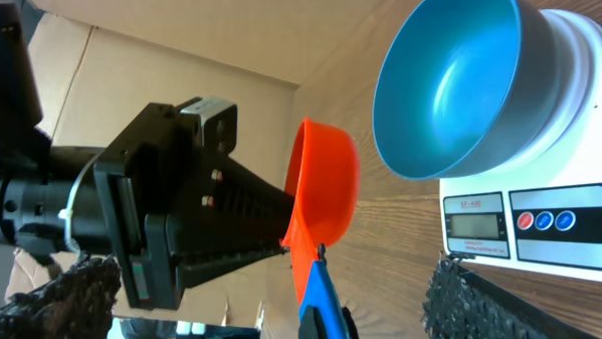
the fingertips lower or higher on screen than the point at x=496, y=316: Higher.
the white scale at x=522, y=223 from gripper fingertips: 25.7 centimetres.
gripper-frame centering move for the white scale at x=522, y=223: Right by 19.5 centimetres; down by 8.6 centimetres.
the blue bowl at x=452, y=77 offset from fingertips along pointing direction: 25.9 centimetres.
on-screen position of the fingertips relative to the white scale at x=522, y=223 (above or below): Below.
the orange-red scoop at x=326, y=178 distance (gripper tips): 5.5 centimetres.
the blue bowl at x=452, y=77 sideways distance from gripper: Right by 17.4 centimetres.
